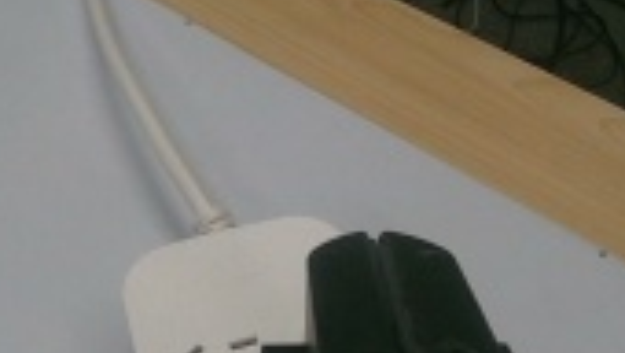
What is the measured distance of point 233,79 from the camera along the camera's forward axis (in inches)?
13.22

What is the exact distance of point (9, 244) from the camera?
10.69 inches

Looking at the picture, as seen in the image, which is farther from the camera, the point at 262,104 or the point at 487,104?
the point at 487,104

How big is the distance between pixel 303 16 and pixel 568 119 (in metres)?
0.135

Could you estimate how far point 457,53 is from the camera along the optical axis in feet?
1.271

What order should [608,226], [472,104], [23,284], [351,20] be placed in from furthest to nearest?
[351,20]
[472,104]
[608,226]
[23,284]

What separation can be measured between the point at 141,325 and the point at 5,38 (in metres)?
0.191

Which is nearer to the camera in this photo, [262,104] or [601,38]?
[262,104]

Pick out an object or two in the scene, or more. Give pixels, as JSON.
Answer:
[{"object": "white cord", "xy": [115, 49]}]

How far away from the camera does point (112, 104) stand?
324 millimetres

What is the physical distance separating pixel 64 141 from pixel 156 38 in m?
0.070

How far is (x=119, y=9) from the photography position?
365 millimetres

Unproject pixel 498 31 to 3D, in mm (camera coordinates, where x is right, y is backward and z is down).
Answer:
(349, -1554, -271)

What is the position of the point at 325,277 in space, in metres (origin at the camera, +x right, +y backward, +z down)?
(0.001, -0.091, 0.012)

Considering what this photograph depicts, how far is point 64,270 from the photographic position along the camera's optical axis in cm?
26.5

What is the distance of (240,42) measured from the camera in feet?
1.252

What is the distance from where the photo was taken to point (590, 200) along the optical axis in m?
0.325

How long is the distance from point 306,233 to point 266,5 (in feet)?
0.647
